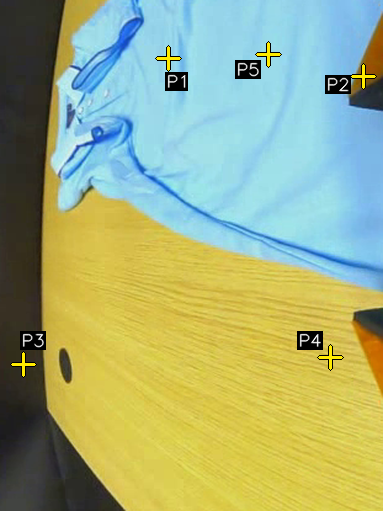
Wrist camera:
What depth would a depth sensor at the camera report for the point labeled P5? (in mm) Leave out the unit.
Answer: 225
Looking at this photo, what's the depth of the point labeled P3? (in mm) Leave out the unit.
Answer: 606
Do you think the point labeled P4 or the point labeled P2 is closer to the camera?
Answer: point labeled P2
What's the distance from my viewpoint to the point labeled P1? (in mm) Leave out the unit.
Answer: 314
